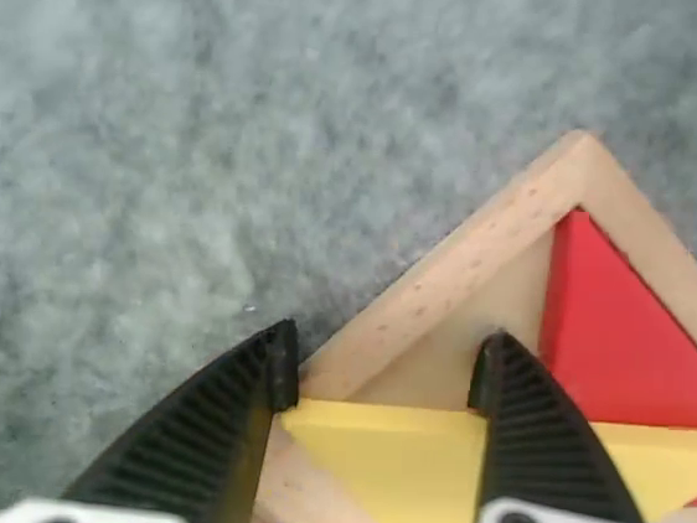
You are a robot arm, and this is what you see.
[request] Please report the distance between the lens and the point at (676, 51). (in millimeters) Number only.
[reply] 109
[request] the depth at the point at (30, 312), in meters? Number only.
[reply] 0.119
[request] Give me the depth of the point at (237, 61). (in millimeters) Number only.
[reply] 106
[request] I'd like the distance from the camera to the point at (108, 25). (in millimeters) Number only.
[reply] 103
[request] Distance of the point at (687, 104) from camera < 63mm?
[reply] no
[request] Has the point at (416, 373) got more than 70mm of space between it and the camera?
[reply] yes
